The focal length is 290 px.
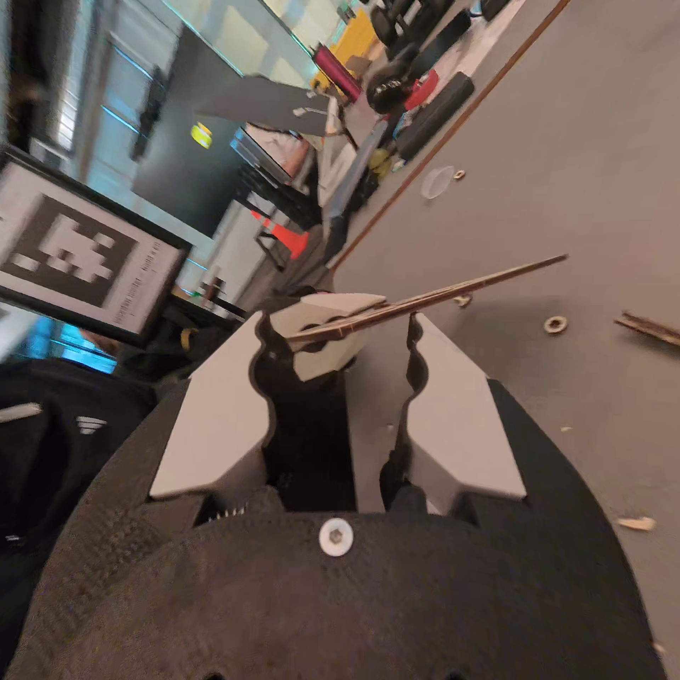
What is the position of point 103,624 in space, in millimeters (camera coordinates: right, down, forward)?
(-33, 40, 40)

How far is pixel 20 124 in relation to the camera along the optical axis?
3.22 m

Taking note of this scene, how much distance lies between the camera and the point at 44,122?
11.026 feet

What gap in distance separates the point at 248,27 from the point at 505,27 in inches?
185.78

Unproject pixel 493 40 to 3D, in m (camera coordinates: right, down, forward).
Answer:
(0.237, -0.464, 0.441)

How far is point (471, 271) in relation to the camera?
27.8 cm

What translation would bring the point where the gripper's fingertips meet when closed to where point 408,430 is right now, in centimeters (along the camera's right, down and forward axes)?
(1.7, 3.8, -7.9)

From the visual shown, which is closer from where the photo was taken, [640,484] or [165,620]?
[165,620]

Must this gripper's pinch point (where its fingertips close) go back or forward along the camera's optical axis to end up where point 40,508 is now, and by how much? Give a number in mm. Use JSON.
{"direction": "forward", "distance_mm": 92}

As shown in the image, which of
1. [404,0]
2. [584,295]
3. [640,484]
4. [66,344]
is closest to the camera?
[640,484]

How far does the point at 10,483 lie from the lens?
244 mm

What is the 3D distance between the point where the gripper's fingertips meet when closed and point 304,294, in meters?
0.16

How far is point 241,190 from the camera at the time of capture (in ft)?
11.12

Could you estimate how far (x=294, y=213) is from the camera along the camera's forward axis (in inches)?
83.57

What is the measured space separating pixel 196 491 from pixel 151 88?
3867mm

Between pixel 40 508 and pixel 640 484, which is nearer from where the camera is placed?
pixel 640 484

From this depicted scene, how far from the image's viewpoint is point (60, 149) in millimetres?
3516

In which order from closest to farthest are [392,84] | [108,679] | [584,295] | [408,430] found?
[108,679]
[408,430]
[584,295]
[392,84]

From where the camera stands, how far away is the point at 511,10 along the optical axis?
43.7 cm

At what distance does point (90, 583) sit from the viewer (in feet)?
0.15

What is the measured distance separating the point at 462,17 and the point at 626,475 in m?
0.70

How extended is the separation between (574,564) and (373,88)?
0.75 m

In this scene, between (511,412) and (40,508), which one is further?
(40,508)

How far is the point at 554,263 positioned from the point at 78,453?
46.1 centimetres

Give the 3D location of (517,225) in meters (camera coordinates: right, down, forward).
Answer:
(0.161, -0.103, 0.258)

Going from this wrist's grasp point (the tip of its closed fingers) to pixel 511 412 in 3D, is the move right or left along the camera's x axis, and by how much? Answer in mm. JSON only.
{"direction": "right", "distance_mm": 47}

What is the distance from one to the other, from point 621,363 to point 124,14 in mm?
5298
